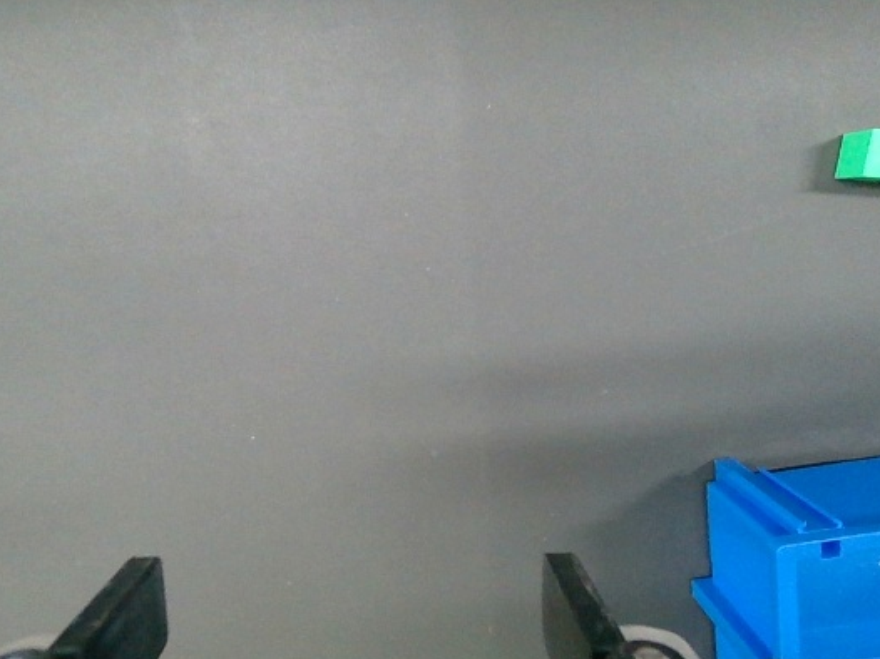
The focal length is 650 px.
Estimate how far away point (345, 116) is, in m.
0.512
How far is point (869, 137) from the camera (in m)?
0.478
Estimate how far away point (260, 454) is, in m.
0.571
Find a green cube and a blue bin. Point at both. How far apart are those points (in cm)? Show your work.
Green cube: at (877, 154), depth ≈ 47.8 cm
Blue bin: at (817, 581), depth ≈ 58.5 cm
Difference across the image ≈ 35.6 cm
Depth difference = 58.5 - 47.8 = 10.7 cm
Straight-line distance = √(difference across the image² + depth difference²) = √(35.6² + 10.7²) = 37.2 cm
